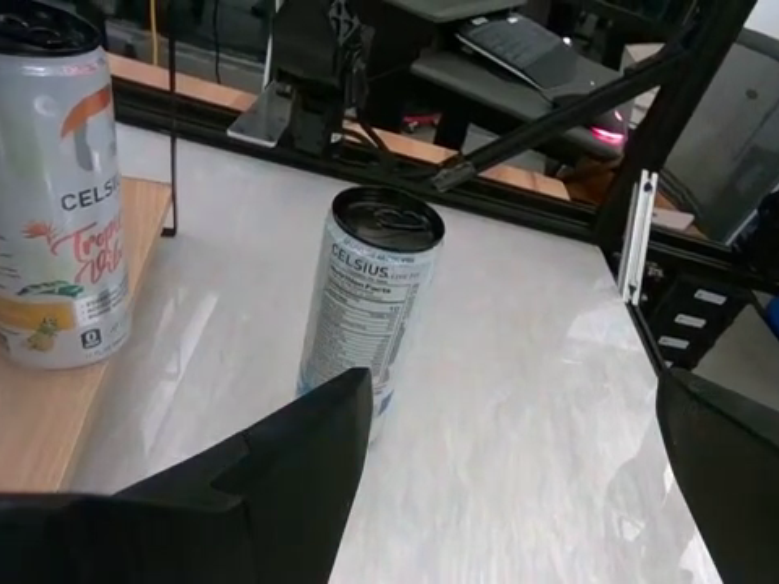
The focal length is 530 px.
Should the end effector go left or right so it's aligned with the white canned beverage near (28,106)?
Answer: left
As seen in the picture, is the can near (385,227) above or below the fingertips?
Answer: above
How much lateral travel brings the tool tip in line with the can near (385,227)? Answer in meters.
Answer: left: 0.046
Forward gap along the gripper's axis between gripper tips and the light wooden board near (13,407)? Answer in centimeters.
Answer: 10.3
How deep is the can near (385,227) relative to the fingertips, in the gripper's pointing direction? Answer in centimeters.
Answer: 13.7
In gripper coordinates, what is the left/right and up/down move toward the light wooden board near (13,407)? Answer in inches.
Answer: left: 8.3 / down: 2.8
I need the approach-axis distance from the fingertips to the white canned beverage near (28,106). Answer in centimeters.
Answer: 8.9
